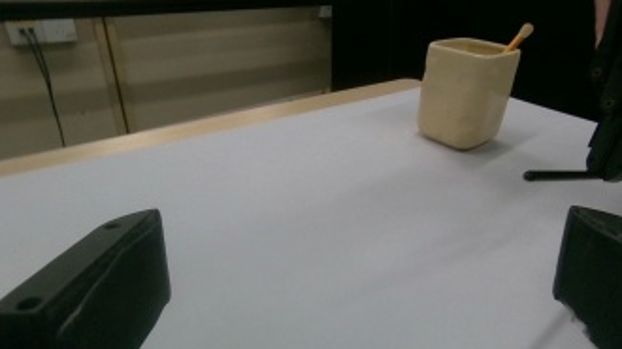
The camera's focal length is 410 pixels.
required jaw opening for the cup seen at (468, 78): 9.6 cm
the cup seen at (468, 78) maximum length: 13.7 cm
